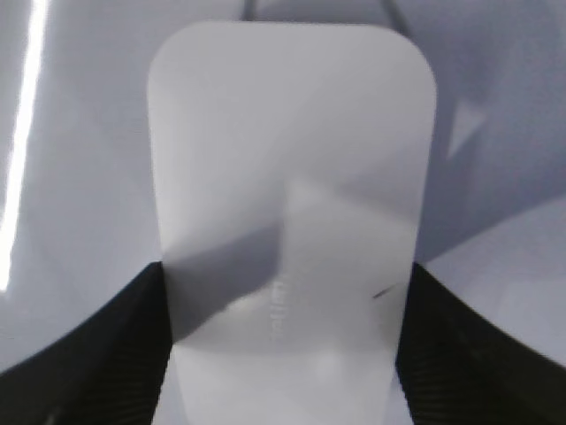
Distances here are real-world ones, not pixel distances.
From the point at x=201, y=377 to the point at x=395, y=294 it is 6.1 cm.
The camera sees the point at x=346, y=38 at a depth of 8.6 cm.
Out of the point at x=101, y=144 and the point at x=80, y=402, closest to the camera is the point at x=80, y=402.
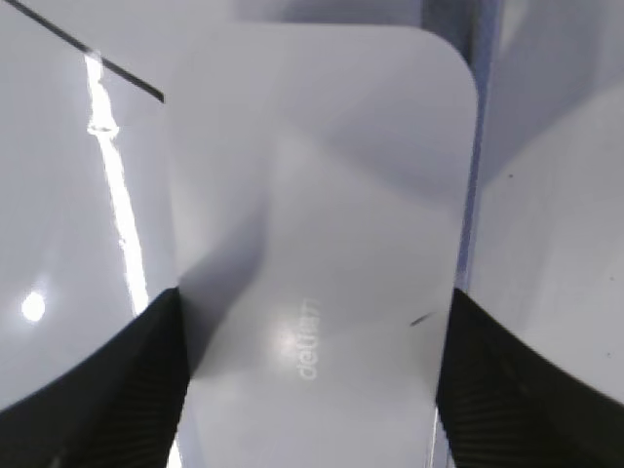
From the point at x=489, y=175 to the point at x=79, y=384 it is 11.1 cm.
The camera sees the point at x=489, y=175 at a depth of 13.5 cm.
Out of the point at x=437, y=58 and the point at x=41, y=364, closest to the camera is the point at x=437, y=58.
